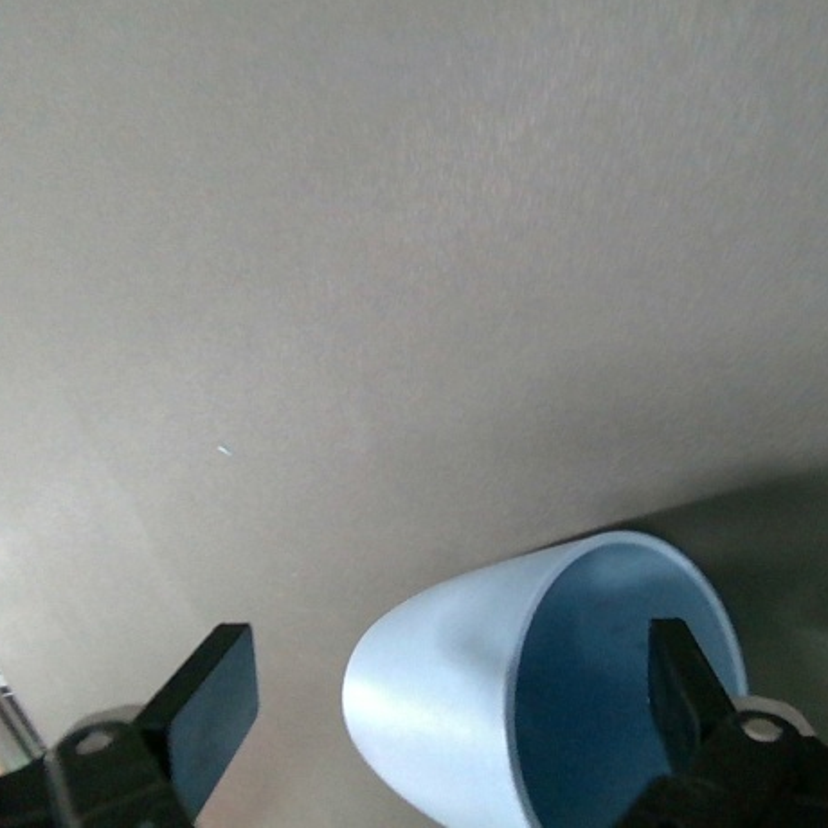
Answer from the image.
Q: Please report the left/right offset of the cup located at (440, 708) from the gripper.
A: Left: 0.3 centimeters.
